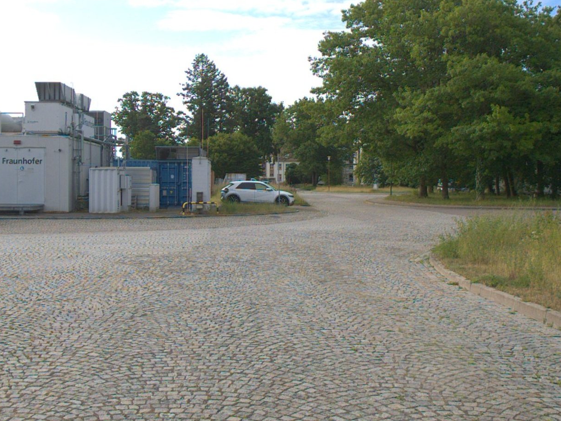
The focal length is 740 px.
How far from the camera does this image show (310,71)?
64204mm

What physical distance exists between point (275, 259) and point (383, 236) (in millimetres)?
8366

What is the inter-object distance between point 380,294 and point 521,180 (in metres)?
51.8

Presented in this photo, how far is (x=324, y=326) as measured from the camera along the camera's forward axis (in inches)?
327

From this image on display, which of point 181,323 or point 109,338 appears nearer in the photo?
point 109,338

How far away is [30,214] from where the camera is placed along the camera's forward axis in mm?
34218

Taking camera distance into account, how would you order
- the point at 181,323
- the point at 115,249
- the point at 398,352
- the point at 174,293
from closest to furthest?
the point at 398,352 < the point at 181,323 < the point at 174,293 < the point at 115,249

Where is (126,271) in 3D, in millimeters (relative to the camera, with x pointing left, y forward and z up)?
(2707, 12987, -1028)

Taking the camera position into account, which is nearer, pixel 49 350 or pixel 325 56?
pixel 49 350

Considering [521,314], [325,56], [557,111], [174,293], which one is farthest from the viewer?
[325,56]

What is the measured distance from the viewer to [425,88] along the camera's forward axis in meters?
56.5

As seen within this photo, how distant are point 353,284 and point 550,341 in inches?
184

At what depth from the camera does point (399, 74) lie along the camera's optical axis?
63.5 meters

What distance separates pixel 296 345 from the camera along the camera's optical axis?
7.34 meters

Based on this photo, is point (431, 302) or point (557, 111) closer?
point (431, 302)

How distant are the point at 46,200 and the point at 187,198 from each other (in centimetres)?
864

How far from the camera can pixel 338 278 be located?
43.2 feet

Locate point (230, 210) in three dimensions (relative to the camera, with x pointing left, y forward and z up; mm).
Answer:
(2509, 37484, -5)

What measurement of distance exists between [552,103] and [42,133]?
31.5 meters

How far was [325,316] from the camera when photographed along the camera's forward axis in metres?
9.06

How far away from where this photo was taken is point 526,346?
7.65 meters

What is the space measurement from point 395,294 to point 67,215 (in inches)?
986

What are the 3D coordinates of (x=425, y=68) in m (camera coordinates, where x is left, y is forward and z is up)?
(-11.19, 57.82, 10.41)
